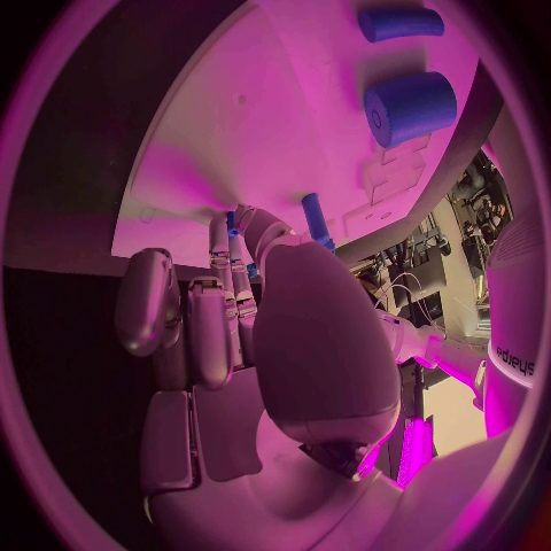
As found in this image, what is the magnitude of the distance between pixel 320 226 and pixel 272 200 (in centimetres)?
5.3

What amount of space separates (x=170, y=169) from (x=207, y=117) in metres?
0.04

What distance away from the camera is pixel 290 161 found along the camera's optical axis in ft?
0.35

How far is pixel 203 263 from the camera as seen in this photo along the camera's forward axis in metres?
0.24

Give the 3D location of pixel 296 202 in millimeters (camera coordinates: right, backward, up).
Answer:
(28, -160, 63)

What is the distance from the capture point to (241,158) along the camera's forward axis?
96 millimetres

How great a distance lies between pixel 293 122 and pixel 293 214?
0.10 m

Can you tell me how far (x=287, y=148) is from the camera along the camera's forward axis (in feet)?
0.32

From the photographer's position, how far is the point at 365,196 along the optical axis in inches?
6.92

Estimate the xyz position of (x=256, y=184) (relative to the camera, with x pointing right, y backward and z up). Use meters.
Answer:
(-0.012, -0.122, 0.062)

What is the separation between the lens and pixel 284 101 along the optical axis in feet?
0.22

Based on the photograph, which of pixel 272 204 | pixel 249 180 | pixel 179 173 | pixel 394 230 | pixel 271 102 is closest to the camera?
pixel 271 102

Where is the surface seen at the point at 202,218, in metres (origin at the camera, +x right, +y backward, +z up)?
(-0.067, -0.139, 0.044)

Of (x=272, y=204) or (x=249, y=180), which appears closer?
(x=249, y=180)

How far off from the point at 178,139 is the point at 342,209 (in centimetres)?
20.0

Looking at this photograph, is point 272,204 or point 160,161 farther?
point 272,204

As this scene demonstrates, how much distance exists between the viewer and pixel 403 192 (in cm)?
16.7

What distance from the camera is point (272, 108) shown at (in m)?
0.07

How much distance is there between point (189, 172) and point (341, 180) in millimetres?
141

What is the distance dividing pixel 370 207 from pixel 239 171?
7.52 inches

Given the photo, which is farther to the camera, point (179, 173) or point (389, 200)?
point (389, 200)

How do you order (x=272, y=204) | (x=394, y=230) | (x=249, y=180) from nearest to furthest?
(x=249, y=180) < (x=272, y=204) < (x=394, y=230)

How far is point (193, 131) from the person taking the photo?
66mm
